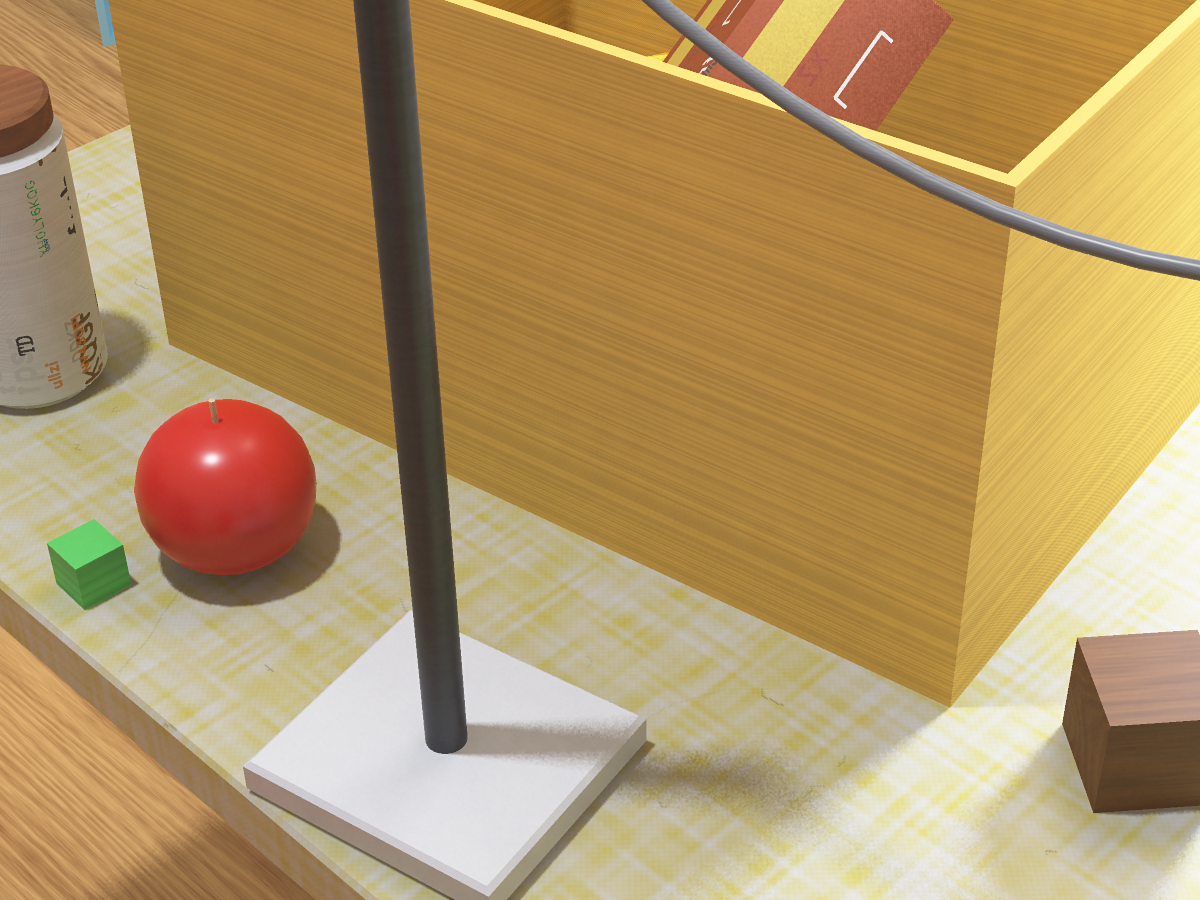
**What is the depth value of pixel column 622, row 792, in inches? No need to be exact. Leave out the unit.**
29

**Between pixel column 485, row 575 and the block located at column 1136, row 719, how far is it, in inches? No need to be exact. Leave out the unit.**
10

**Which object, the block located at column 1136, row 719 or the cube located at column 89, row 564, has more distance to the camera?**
cube

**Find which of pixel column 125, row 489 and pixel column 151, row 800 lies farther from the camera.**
pixel column 151, row 800

